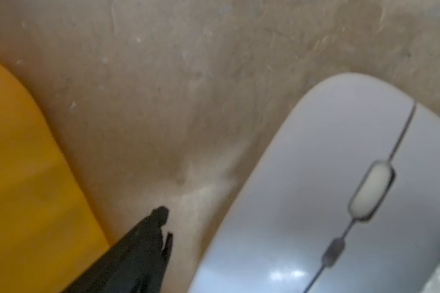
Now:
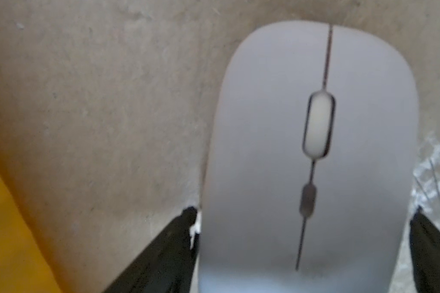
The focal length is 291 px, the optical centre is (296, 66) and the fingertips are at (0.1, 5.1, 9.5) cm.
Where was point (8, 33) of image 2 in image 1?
[93, 94]
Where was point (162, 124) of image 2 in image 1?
[223, 171]
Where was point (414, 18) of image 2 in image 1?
out of view
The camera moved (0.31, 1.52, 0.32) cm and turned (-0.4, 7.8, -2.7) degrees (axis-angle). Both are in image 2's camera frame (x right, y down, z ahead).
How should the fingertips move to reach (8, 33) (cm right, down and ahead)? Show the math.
In image 1: (93, 94)
Lens distortion: small
Without the rotation = (93, 94) rotated by (0.4, -7.8, 2.7) degrees = (26, 83)
Shift in y = 83 - 33 = 50 px
Pixels from centre = 83 - 66 = 17 px
Depth = (focal length × move down - pixels from centre × move ahead) / shift = (291 × 1.52 - 17 × 0.32) / 50 = (442.32 - 5.44) / 50 = 436.88 / 50 = 8.7 cm
Right of the camera = (x - centre x) × depth / focal length = (8 - 296) × 8.7 / 291 = -8.6 cm
Down from the camera = (y - centre y) × depth / focal length = (33 - 66) × 8.7 / 291 = -1.0 cm
Offset = (right, down, depth) - fingertips = (-8.6, -1.0, 8.7) - (0.1, 5.1, 9.5) = (-8.7, -6.1, -0.8) cm
Between the fingers? no
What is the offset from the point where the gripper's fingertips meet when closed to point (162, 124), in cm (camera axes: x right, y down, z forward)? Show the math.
In image 1: (223, 171)
Lens distortion: small, but non-square pixels can throw off triangulation
Depth ≈ 9.9 cm
Right of the camera ≈ -4.6 cm
Down from the camera ≈ 1.8 cm
Offset = (right, down, depth) - fingertips = (-4.6, 1.8, 9.9) - (0.1, 5.1, 9.5) = (-4.7, -3.3, 0.4) cm
Between the fingers? no
